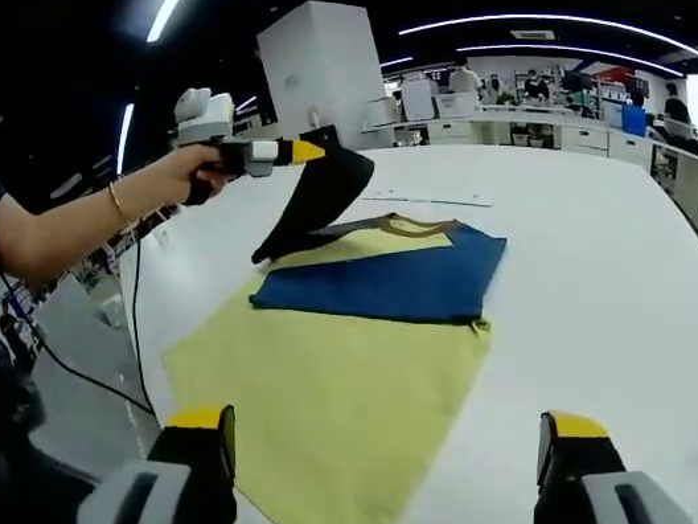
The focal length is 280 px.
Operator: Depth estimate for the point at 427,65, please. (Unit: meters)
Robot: approximately 5.19 m
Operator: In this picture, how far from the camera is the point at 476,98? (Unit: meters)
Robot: approximately 2.14 m
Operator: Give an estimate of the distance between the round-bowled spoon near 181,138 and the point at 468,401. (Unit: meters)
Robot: not found
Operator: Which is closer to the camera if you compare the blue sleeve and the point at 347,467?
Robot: the point at 347,467
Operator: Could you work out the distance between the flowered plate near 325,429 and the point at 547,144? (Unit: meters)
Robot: not in this picture
